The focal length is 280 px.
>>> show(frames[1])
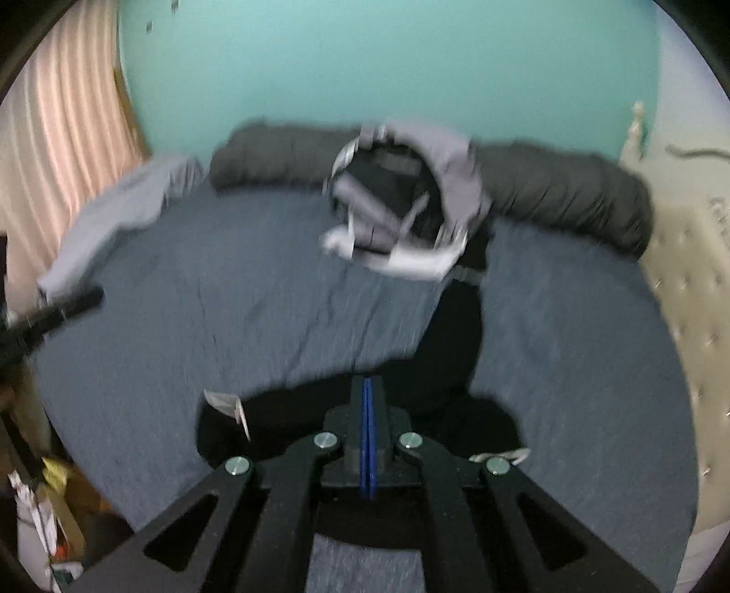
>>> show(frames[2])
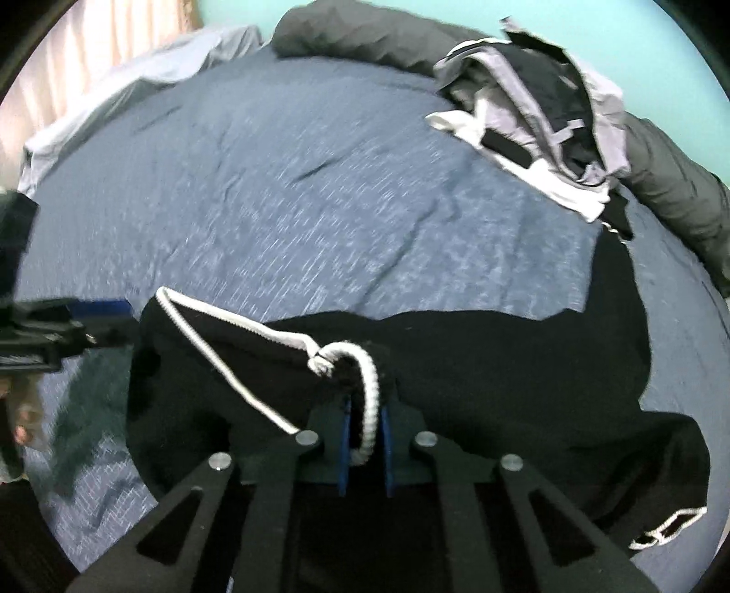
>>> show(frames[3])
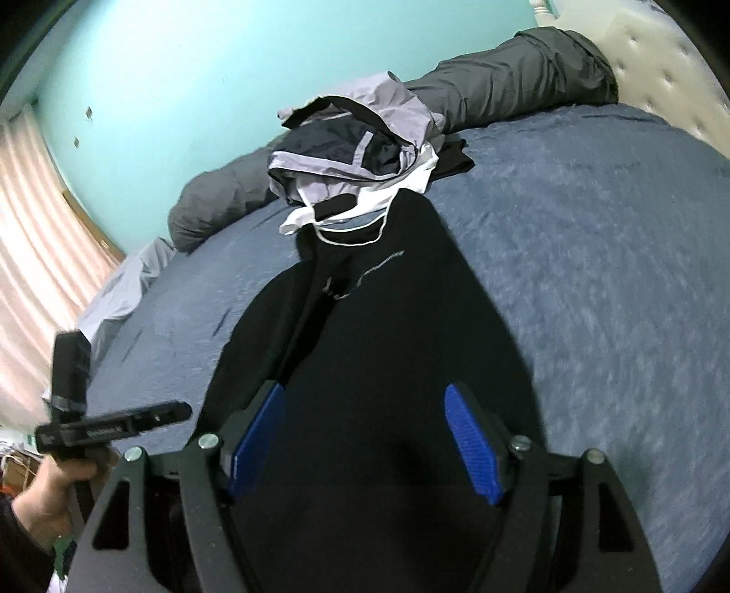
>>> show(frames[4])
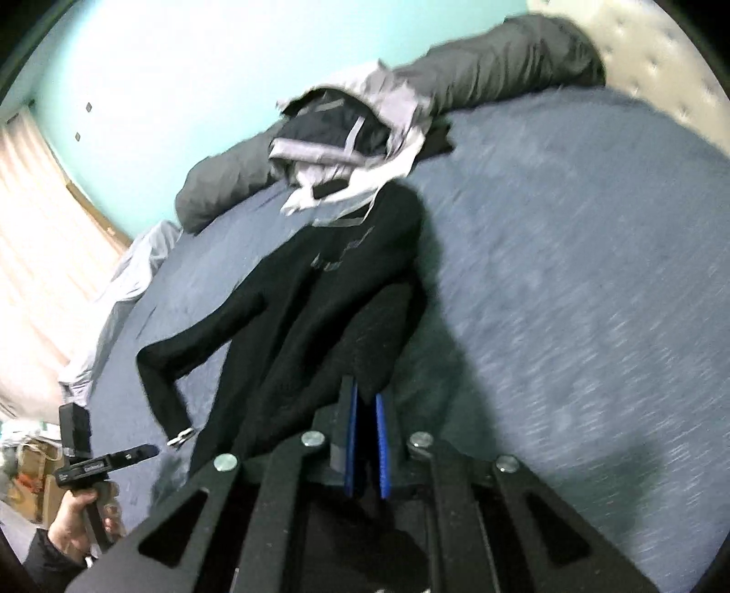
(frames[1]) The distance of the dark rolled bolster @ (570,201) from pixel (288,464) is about 0.960 m.
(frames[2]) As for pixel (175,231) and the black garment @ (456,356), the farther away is pixel (175,231).
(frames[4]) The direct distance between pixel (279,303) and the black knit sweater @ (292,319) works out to 0.038 m.
